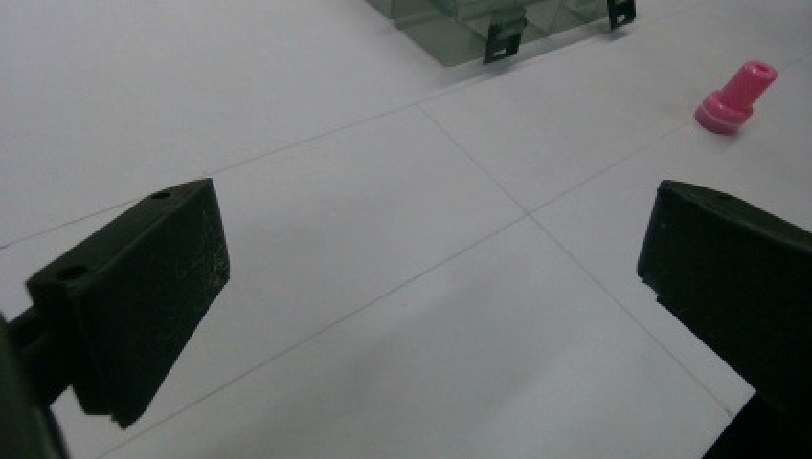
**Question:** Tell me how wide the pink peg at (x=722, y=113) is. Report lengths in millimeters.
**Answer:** 20

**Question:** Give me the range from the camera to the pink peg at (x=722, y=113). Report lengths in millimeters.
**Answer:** 247

